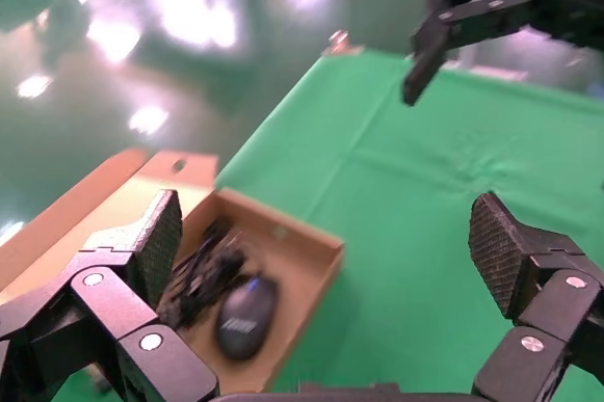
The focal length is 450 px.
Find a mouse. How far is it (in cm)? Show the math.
Position in the image: (245, 314)
Edges: (231, 358), (258, 276)
Apparent size = √((258 − 231)² + (358 − 276)²) = 86 px
True size ≈ 9.4 cm
Distance = focal length × true size / apparent size = 450 × 9.4 / 86 = 49.2 cm
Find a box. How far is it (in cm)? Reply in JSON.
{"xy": [314, 249], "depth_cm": 54.7}
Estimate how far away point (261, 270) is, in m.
0.551
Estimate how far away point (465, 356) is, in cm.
48.3
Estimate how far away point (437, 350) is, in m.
0.489
